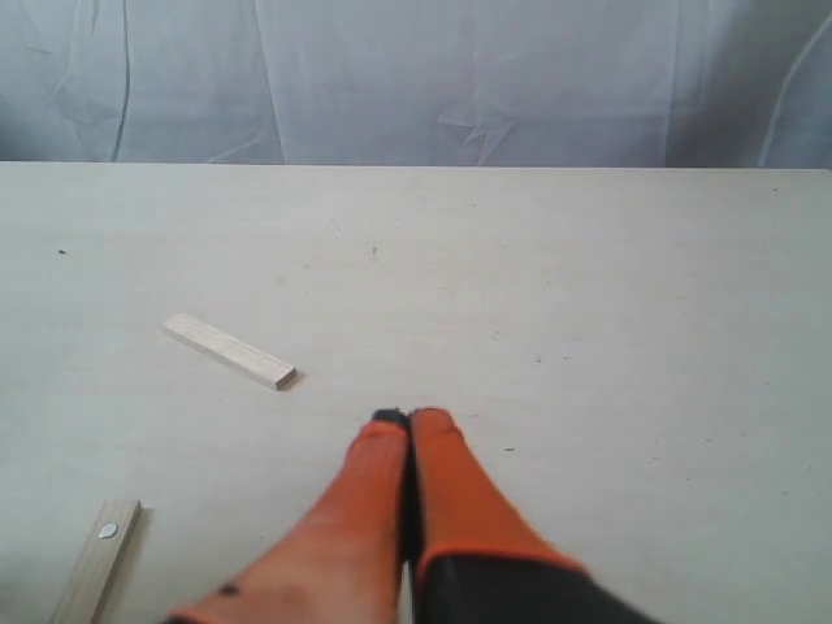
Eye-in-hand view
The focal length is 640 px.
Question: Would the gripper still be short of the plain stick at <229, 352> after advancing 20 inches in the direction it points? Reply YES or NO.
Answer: NO.

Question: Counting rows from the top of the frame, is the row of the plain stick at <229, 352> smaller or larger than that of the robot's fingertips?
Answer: Smaller.

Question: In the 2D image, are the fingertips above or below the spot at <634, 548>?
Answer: Above.

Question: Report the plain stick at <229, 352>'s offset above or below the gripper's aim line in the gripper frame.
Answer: 4.4 inches down.

